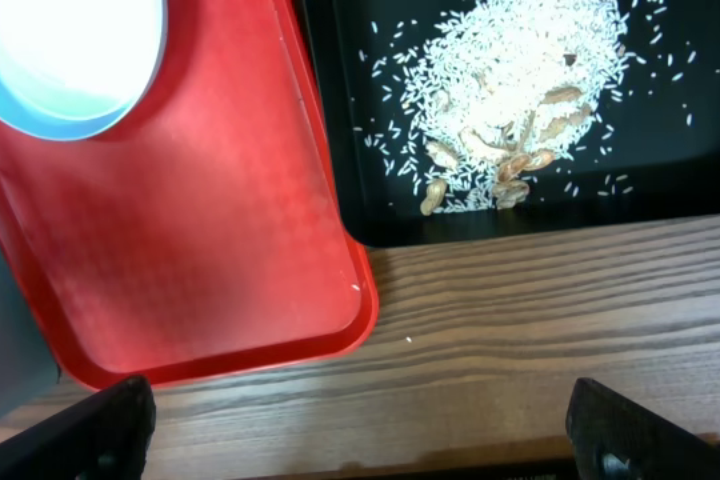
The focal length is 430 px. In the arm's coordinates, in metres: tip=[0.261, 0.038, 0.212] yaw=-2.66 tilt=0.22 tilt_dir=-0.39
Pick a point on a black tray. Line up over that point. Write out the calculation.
Black tray: pixel (708, 168)
Where the gripper would land: (405, 209)
Gap right in the image ≈ 0.186 m
Gap up in the image ≈ 0.032 m
Image right, in the arm's axes = (cos(yaw), sin(yaw)) = (cos(-2.66), sin(-2.66)) = (-0.886, -0.463)
Image up, in the arm's axes = (-sin(yaw), cos(yaw)) = (0.463, -0.886)
Move = gap right · image right + gap up · image up = 0.186 · (-0.886, -0.463) + 0.032 · (0.463, -0.886) = (-0.150, -0.114) m
New position = tip + move = (0.261, 0.038) + (-0.150, -0.114) = (0.111, -0.076) m
Distance to move = √((-0.150)² + (-0.114)²) = 0.188 m
Lined up before moving (within 0.02 m)? 0.188 ≥ 0.02, so no
